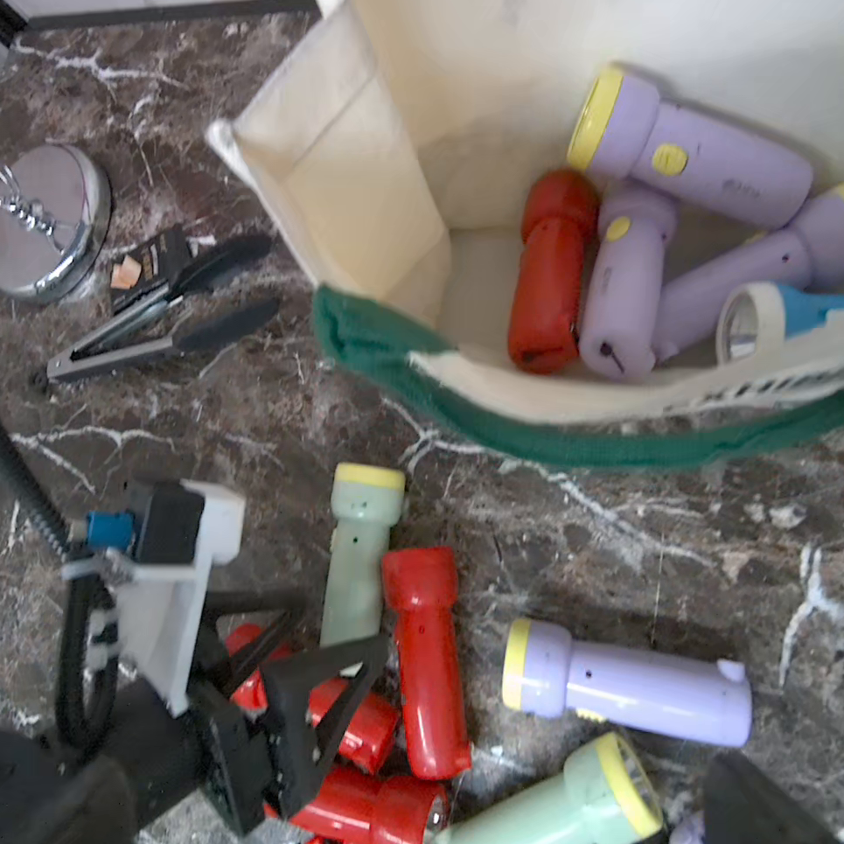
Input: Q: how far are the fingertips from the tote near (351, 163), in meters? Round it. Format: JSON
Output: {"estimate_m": 0.21}
